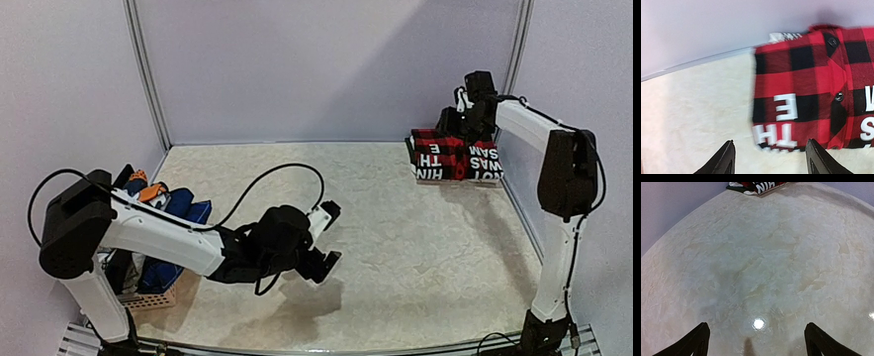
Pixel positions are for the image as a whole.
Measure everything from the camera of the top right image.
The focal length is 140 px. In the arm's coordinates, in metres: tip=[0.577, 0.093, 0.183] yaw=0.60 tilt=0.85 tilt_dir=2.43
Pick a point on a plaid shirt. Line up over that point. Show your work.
Plaid shirt: at (821, 97)
Where the gripper would land: (790, 137)
Error right in the picture ≈ 0.048 m
Error up in the picture ≈ 0.053 m
Picture right, in the arm's axes = (cos(yaw), sin(yaw)) = (cos(0.60), sin(0.60)) = (0.825, 0.565)
Picture up, in the arm's axes = (-sin(yaw), cos(yaw)) = (-0.565, 0.825)
Move = error right × picture right + error up × picture up = 0.048 × (0.825, 0.565) + 0.053 × (-0.565, 0.825) = (0.010, 0.071) m
New position = tip + move = (0.577, 0.093) + (0.010, 0.071) = (0.587, 0.164) m
Distance to move = √(0.010² + 0.071²) = 0.072 m
Lined up already (within 0.02 m)? 0.072 ≥ 0.02, so no
